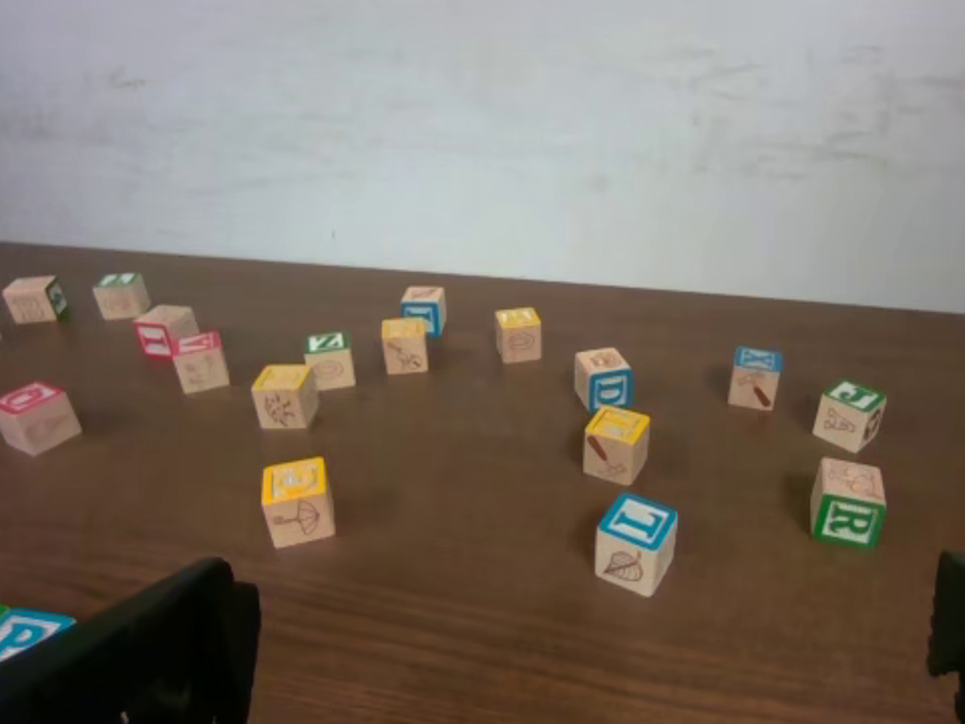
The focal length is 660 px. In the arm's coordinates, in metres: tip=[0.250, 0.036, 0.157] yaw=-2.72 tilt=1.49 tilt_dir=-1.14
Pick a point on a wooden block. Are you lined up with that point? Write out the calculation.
Wooden block: at (638, 523)
Spot straight below the gripper: below the image
Offset right in the image ≈ 0.034 m
Offset up in the image ≈ 0.163 m
Image right, in the arm's axes = (cos(yaw), sin(yaw)) = (cos(-2.72), sin(-2.72)) = (-0.912, -0.409)
Image up, in the arm's axes = (-sin(yaw), cos(yaw)) = (0.409, -0.912)
Move = offset right * image right + offset up * image up = 0.034 * (-0.912, -0.409) + 0.163 * (0.409, -0.912) = (0.036, -0.163) m
New position = tip + move = (0.250, 0.036) + (0.036, -0.163) = (0.286, -0.127) m
Length of the move = sqrt(0.036^2 + (-0.163)^2) = 0.167 m
Lined up (within 0.02 m)? 0.167 >= 0.02, so no
